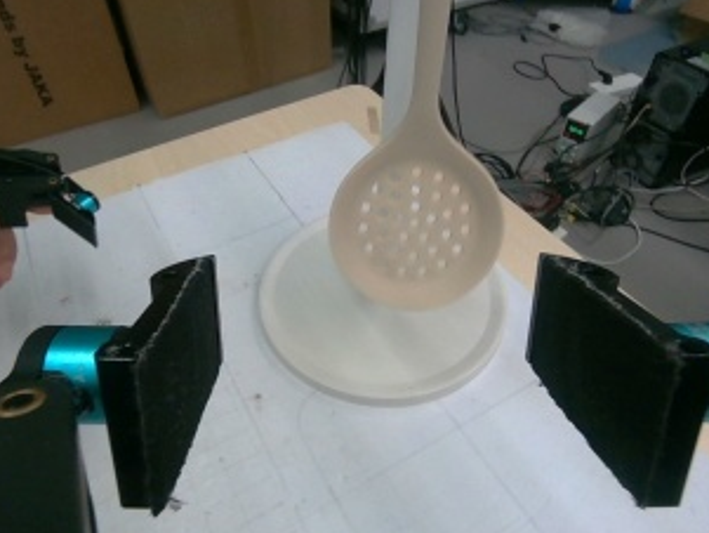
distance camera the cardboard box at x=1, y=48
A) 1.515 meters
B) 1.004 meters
A)
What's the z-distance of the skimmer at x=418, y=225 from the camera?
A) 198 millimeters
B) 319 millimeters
B)
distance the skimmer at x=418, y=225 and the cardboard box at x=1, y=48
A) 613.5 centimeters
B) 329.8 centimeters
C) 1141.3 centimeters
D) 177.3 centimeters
D)
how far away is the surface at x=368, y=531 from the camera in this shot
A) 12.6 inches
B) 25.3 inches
A)
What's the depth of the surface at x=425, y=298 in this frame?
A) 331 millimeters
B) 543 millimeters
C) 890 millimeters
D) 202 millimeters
A)
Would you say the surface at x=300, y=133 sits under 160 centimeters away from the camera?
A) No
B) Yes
B)
